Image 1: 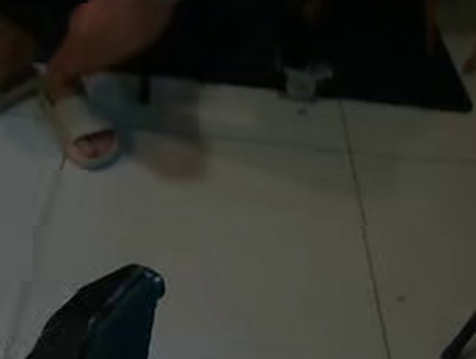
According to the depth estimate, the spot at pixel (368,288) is 116 cm from the camera.
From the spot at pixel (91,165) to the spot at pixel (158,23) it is 32 cm.
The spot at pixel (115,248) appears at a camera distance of 116 cm.
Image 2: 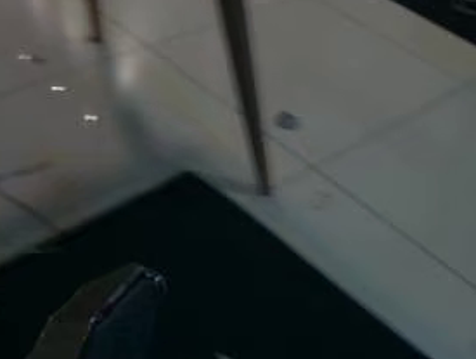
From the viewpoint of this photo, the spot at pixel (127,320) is 10 cm away.
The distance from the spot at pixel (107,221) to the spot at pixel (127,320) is 110 cm.
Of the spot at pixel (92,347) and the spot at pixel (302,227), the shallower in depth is the spot at pixel (92,347).
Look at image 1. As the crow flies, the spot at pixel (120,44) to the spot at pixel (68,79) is 22 cm.
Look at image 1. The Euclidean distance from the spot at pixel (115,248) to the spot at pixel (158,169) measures 21 cm.
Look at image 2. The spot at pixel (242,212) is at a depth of 122 cm.
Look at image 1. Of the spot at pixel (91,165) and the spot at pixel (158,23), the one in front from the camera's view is the spot at pixel (158,23).
